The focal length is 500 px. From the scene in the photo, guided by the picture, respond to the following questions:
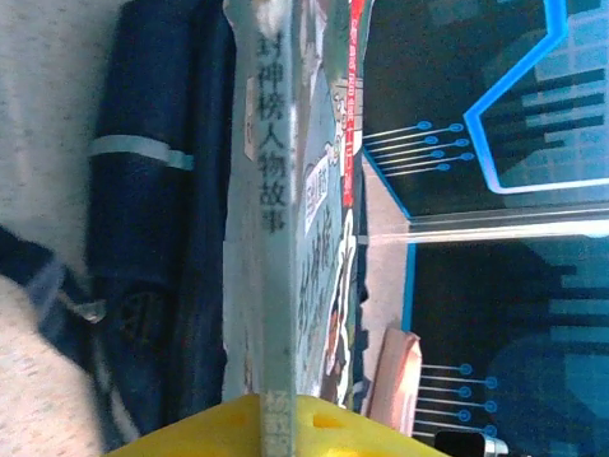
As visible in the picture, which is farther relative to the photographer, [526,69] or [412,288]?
[412,288]

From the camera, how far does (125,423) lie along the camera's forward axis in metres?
0.27

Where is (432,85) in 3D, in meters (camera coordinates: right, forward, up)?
(0.157, 0.628, 0.176)

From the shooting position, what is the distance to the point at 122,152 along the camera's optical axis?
279mm

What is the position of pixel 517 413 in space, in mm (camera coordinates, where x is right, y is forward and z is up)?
(324, 765, -282)

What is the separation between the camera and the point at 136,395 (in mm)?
274

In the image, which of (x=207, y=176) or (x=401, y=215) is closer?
(x=207, y=176)

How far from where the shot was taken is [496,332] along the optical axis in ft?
2.73

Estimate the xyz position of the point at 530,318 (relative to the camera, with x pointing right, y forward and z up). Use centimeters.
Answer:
(36.4, 81.6, -14.6)

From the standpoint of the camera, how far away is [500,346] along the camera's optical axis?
81.8cm

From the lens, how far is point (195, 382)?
11.17 inches

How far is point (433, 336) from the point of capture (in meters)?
0.87

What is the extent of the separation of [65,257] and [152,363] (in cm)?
8.1

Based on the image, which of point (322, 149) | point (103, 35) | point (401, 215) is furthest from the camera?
point (401, 215)

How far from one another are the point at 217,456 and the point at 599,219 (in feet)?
2.88

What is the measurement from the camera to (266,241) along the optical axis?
5.9 cm

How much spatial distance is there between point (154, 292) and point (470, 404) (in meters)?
0.67

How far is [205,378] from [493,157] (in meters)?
0.60

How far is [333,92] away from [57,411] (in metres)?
0.24

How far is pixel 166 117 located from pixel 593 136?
60.4 centimetres

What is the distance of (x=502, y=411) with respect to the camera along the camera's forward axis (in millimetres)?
775

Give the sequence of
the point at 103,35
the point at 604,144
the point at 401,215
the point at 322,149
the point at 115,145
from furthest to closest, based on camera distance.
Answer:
the point at 401,215
the point at 604,144
the point at 103,35
the point at 115,145
the point at 322,149

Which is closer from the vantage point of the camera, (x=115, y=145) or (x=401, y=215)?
(x=115, y=145)
